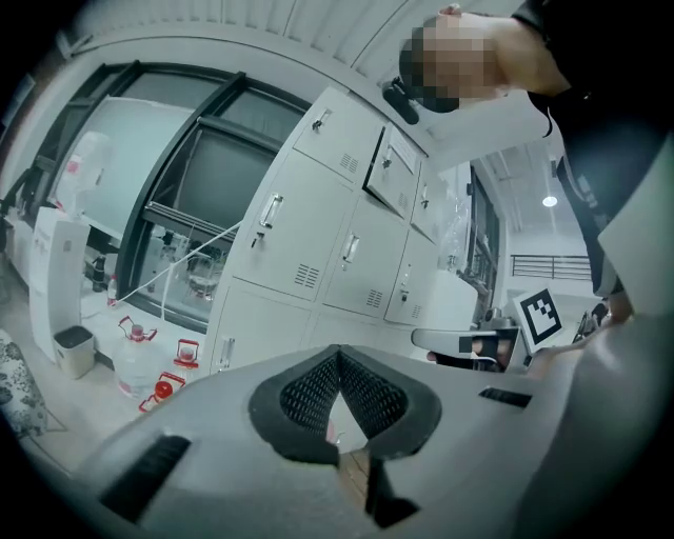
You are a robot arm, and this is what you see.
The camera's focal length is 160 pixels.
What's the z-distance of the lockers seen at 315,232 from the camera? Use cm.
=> 50.2 centimetres.
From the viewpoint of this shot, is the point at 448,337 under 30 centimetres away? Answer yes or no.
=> Yes
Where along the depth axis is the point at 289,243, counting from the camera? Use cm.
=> It's roughly 46.8 centimetres from the lens.
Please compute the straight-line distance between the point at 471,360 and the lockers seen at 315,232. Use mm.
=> Roughly 486 millimetres in a straight line.
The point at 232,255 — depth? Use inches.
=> Roughly 15.7 inches from the viewpoint.
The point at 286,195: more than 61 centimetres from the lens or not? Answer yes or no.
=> No
